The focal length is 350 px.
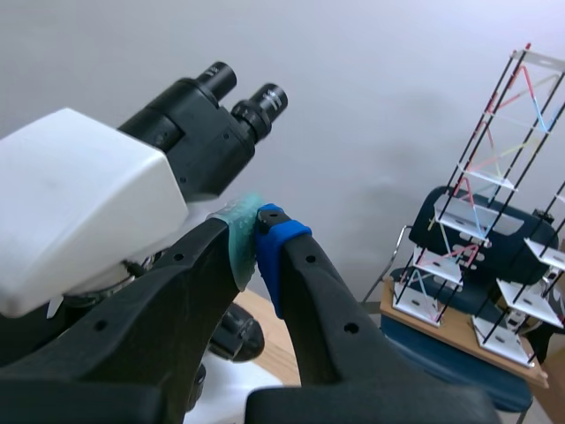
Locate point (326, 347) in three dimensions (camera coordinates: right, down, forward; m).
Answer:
(0.007, 0.025, 0.062)

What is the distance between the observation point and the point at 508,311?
115.7 cm

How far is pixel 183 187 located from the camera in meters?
0.222

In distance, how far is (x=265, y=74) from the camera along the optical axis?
103.9 centimetres

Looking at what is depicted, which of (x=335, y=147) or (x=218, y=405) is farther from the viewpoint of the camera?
(x=335, y=147)

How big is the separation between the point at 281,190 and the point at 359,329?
1.189 meters

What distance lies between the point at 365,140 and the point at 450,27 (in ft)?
1.395

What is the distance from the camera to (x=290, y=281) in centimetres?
9.2

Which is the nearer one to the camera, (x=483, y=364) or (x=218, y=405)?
(x=218, y=405)

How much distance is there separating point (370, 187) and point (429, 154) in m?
0.249

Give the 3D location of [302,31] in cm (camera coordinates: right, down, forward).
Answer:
(4.1, -52.1, 100.1)

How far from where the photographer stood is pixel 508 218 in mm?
1163

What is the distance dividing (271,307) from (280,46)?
77.6 cm

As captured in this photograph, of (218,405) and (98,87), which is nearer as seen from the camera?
(218,405)

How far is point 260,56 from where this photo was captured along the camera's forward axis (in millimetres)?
1016

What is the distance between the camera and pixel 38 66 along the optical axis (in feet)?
3.172

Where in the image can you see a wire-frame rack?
(494, 222)

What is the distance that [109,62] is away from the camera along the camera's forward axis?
0.984 m

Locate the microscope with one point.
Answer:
(79, 203)

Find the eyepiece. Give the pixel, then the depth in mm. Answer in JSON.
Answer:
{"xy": [262, 100], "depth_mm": 289}
